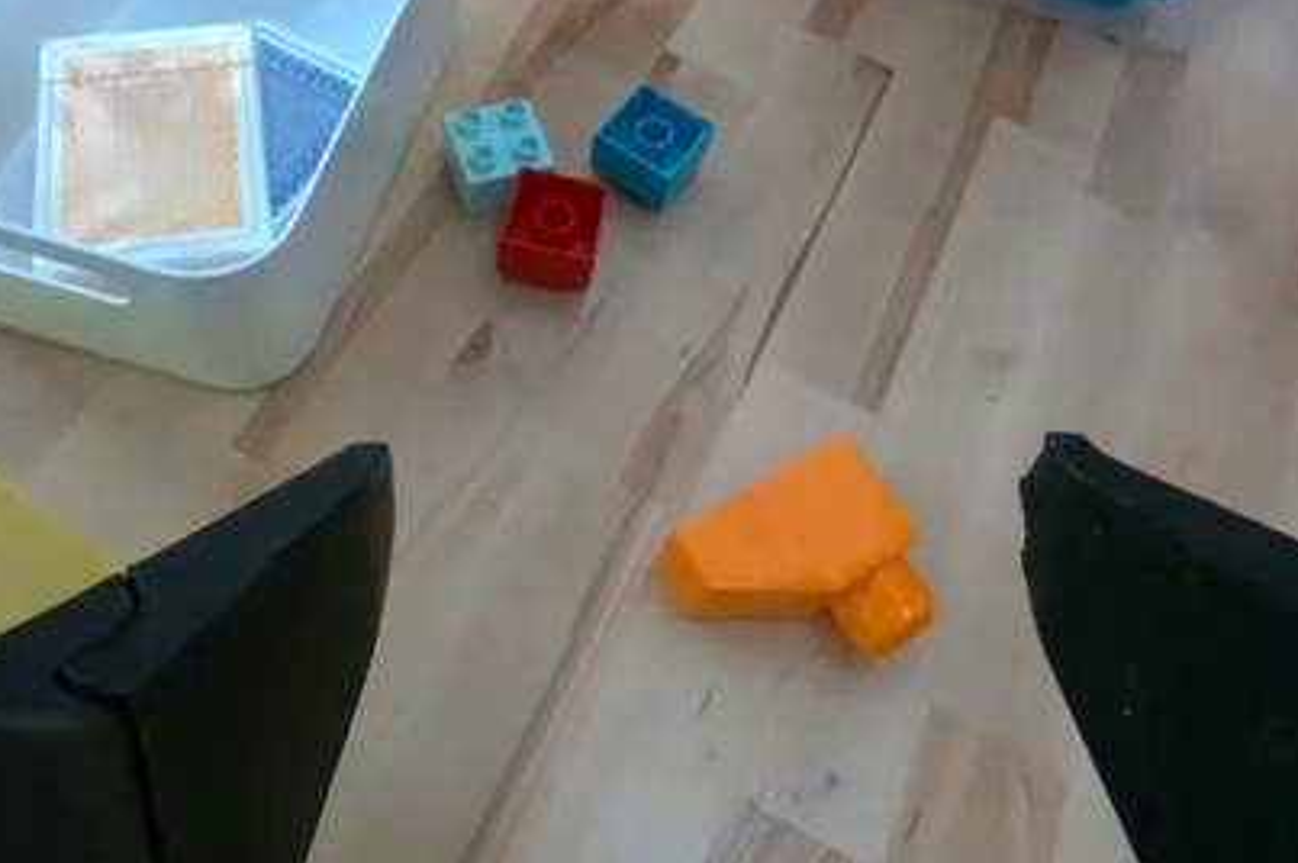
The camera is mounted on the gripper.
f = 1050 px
Question: Test: the orange brick @ (787, 542) width greater than 0.06m? True or false?
Answer: False

Question: How long do you think the orange brick @ (787, 542) is?
Answer: 0.067m, roughly.

Question: Looking at this photo, what's the depth of the orange brick @ (787, 542)?
Answer: I'd say 0.289m.

